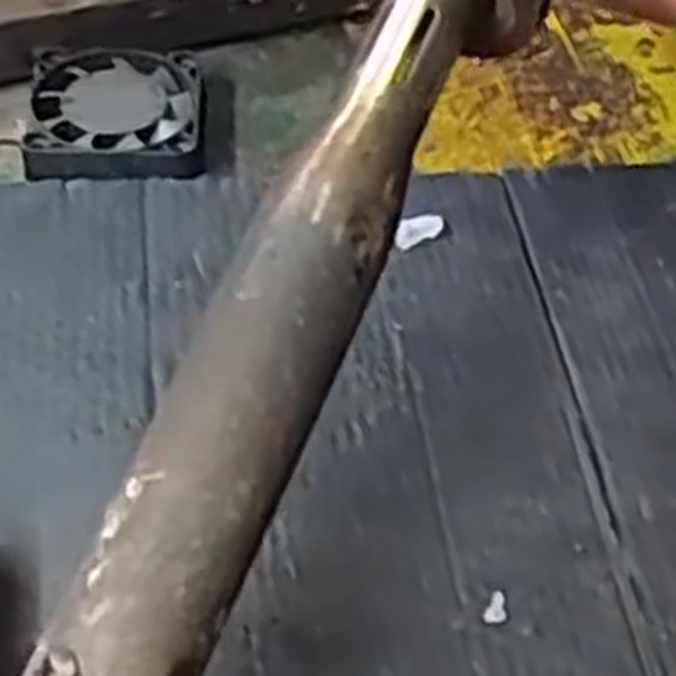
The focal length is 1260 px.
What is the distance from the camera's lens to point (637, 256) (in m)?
0.280

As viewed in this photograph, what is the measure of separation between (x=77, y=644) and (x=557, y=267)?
15.3 cm

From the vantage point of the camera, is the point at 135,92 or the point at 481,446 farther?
the point at 135,92

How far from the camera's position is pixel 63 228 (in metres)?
0.281

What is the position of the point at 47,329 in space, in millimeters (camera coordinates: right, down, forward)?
(-59, -2, 257)

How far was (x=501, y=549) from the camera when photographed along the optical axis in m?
0.232

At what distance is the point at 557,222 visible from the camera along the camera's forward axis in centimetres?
28.7

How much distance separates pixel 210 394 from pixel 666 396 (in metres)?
0.120

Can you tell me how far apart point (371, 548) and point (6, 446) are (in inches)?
2.79

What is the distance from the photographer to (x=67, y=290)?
0.872ft

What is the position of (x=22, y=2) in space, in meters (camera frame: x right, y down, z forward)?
(-0.085, -0.090, 0.334)

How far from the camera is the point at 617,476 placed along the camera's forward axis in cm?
24.2

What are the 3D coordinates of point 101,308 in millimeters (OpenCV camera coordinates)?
(-49, -6, 262)

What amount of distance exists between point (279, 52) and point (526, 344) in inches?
4.60

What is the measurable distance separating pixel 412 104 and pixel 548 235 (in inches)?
4.21

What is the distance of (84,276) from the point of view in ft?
0.884

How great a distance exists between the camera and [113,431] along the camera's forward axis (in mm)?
244

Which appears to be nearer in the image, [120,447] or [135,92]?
[120,447]

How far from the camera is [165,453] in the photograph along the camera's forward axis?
0.165 metres
